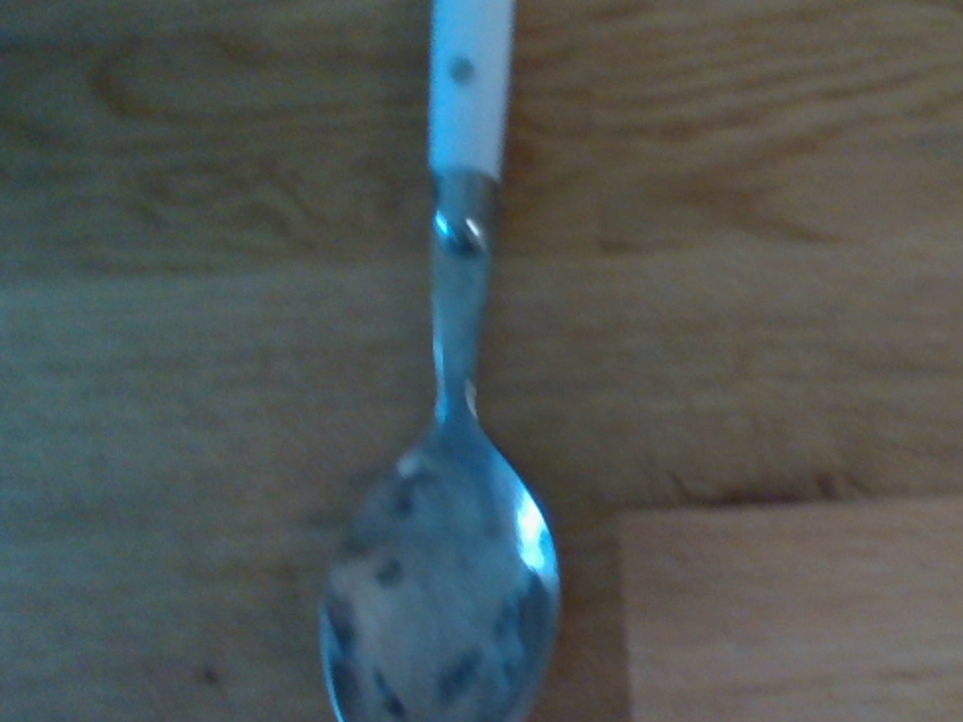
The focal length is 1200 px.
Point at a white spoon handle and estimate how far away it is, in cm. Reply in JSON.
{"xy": [471, 28], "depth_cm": 24.0}
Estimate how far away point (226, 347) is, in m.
0.247
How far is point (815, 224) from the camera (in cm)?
24.3
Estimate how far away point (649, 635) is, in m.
0.231
